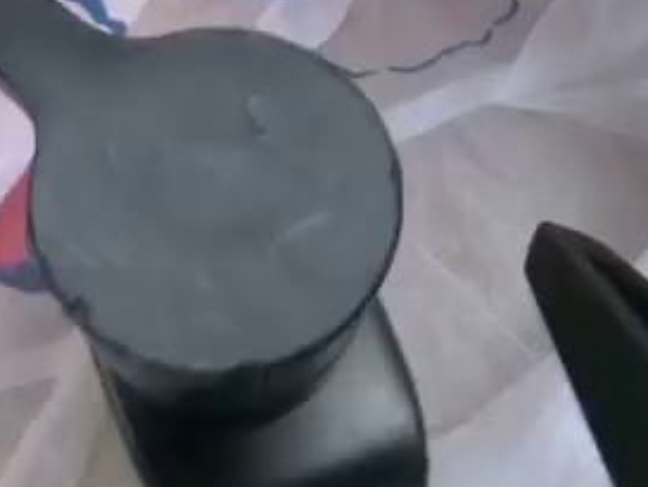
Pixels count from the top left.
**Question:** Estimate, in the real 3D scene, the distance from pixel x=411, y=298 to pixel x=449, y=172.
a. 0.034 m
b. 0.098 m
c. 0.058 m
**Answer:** a

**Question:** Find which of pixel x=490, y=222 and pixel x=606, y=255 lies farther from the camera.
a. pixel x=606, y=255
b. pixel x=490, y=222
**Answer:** b

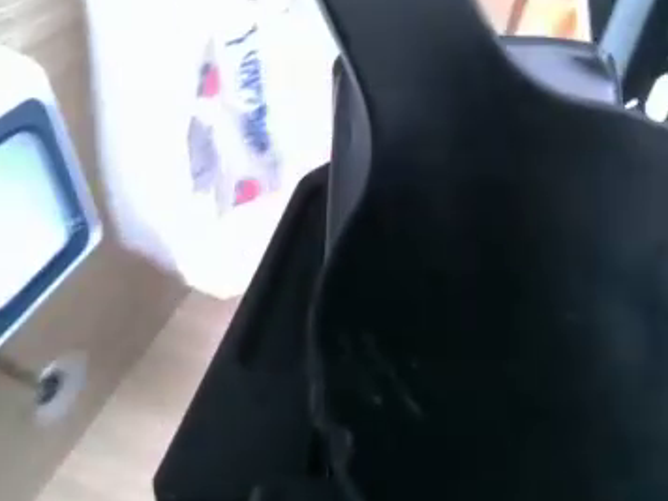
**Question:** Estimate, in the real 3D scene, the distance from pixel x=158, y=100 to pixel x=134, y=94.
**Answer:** 0.018 m.

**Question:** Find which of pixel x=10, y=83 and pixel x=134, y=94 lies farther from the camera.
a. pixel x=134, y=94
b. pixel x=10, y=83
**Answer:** a

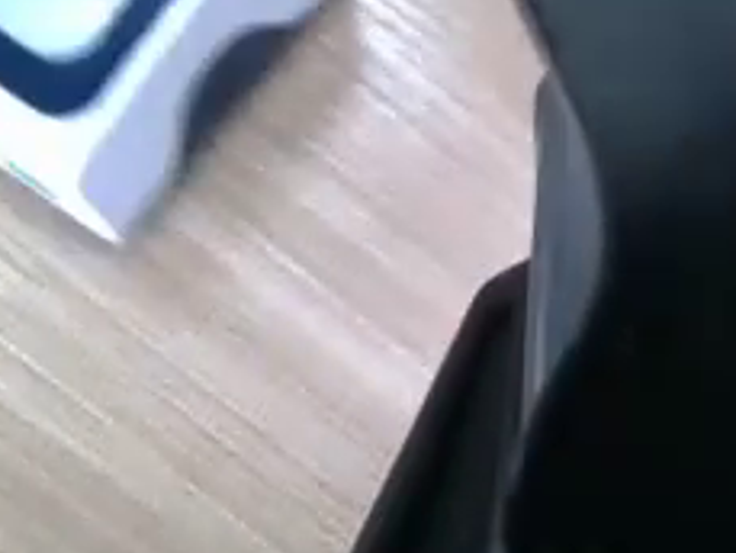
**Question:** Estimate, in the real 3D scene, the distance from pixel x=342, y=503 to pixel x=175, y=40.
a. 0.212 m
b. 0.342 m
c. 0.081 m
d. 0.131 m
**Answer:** d

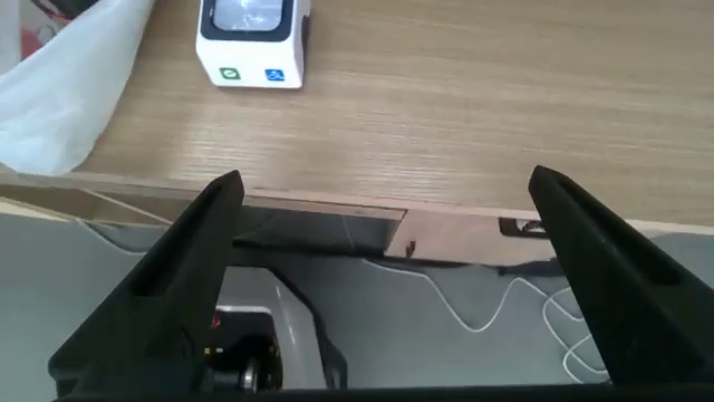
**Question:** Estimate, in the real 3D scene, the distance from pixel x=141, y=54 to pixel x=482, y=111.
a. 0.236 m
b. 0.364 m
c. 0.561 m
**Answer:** b

